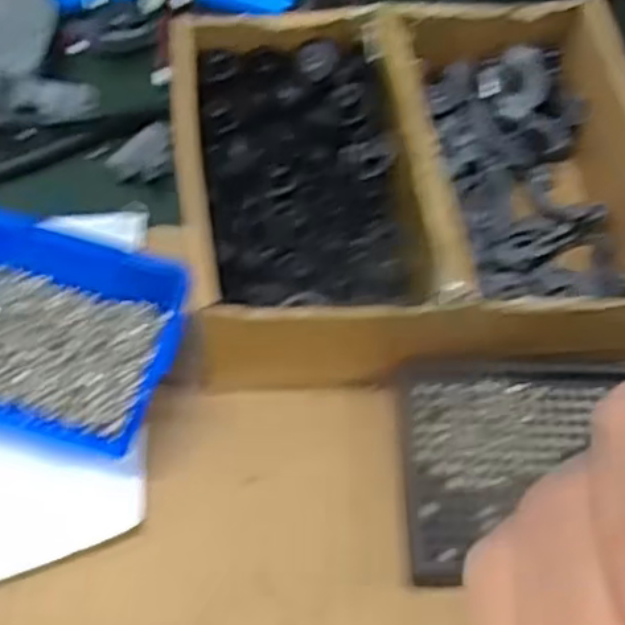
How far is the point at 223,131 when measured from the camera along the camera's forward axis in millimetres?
408

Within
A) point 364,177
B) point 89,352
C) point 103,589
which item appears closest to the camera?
point 103,589

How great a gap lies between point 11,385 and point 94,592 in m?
0.095

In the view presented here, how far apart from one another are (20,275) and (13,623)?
0.150 m

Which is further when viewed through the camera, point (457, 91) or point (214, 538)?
point (457, 91)

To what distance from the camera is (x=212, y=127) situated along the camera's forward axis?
40.7 centimetres

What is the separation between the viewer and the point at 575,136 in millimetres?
445

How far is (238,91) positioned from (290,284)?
103mm

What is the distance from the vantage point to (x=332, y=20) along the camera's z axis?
41.9 centimetres

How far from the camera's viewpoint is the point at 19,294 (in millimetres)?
388

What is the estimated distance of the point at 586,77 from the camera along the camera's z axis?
1.395 feet

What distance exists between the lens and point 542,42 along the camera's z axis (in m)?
0.435

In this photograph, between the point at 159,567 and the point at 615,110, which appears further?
the point at 615,110

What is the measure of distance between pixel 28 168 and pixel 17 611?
0.229m

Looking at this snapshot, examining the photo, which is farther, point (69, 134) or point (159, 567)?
point (69, 134)

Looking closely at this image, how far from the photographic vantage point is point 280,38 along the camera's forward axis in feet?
1.370

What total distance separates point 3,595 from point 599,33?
35.7 centimetres

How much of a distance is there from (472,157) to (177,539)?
0.752ft

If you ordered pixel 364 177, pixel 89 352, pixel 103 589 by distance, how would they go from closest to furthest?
1. pixel 103 589
2. pixel 89 352
3. pixel 364 177

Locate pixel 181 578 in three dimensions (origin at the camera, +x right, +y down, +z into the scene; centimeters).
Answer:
(-5.1, 10.3, 33.9)

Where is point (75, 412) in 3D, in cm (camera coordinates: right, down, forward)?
(-10.0, 4.2, 36.5)

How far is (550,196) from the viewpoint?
1.500 feet

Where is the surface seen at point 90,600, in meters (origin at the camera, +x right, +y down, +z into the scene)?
(-0.085, 0.111, 0.333)
